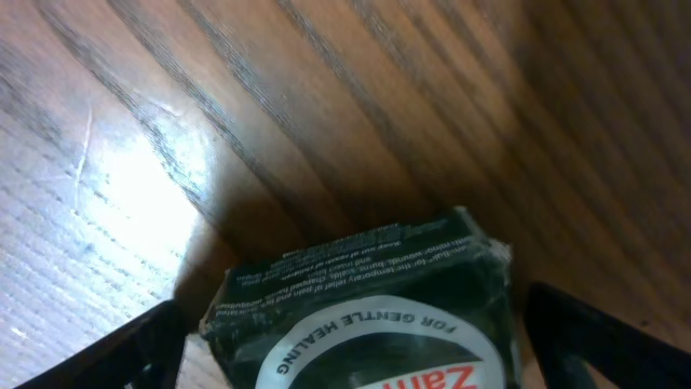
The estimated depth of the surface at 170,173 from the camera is 3.3 inches.
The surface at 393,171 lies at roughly 3.4 inches from the camera.
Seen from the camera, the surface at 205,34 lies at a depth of 2.9 inches.
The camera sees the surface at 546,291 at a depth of 3.3 inches.
